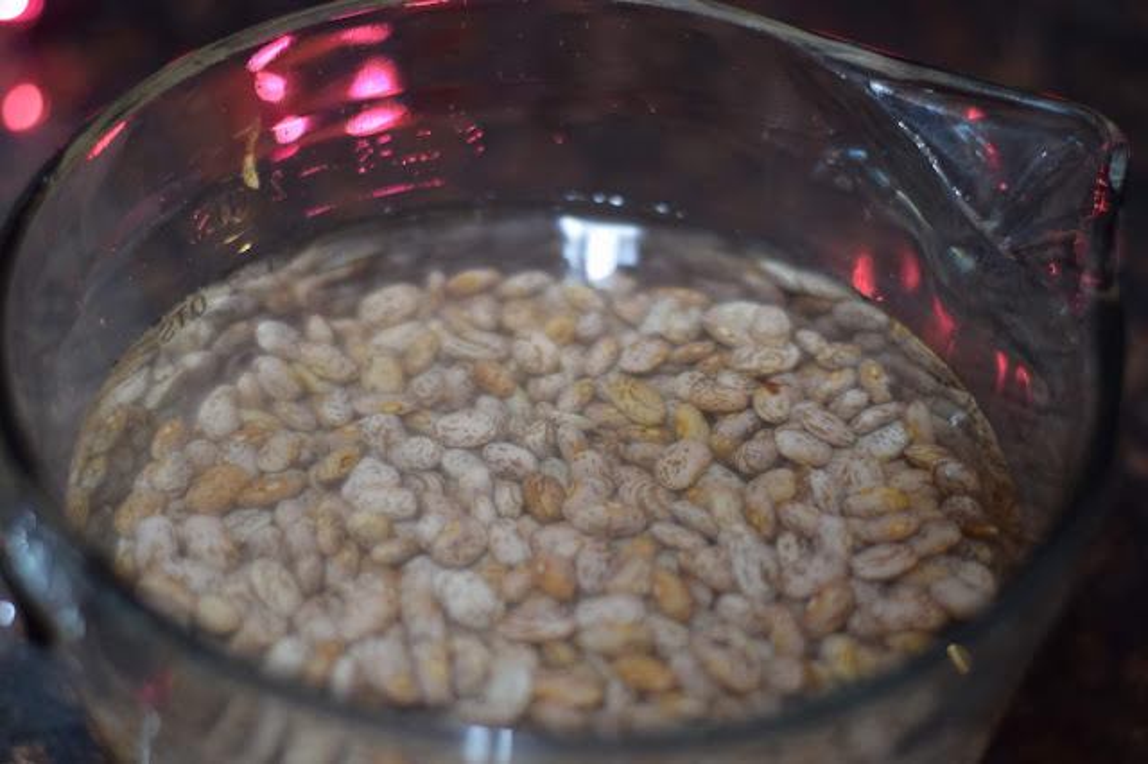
Query: The bean pile: how long? Answer in a sentence.
Result: It comes to about 16.6 cm.
Query: What depth does the camera see the bean pile at? Tell me briefly.
Result: Maybe 34.0 cm.
Query: How far does the dry bean at (883,562) lie from the point of view of this shot? Answer in a sentence.
Result: I'd estimate 32.9 cm.
